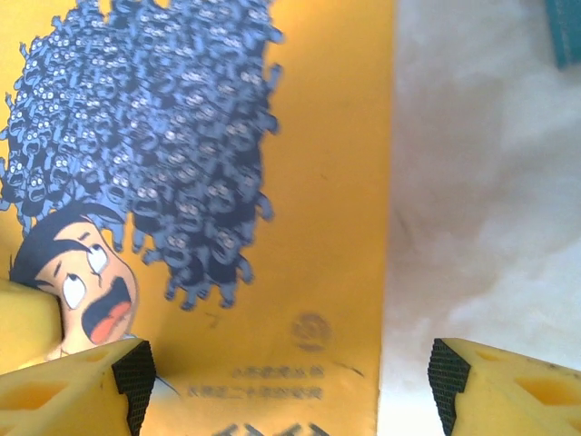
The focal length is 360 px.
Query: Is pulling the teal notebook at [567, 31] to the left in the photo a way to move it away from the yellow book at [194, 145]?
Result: no
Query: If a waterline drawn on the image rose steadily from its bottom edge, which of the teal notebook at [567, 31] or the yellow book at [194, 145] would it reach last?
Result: the teal notebook
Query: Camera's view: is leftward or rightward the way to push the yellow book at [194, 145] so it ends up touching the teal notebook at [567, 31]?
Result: rightward
